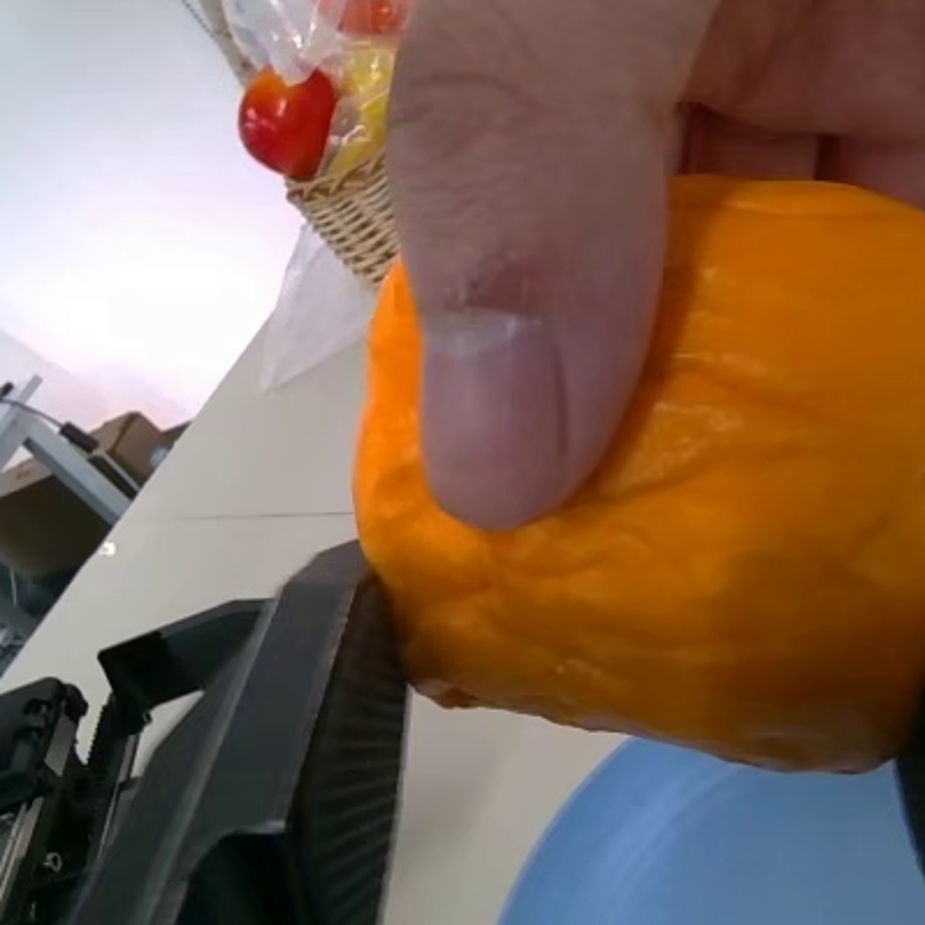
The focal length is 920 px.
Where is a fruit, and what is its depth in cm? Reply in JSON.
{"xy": [738, 596], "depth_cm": 7.0}
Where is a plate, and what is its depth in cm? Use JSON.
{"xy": [641, 882], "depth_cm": 25.6}
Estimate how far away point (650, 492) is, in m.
0.073
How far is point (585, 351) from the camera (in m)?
0.070
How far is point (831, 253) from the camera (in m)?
0.074
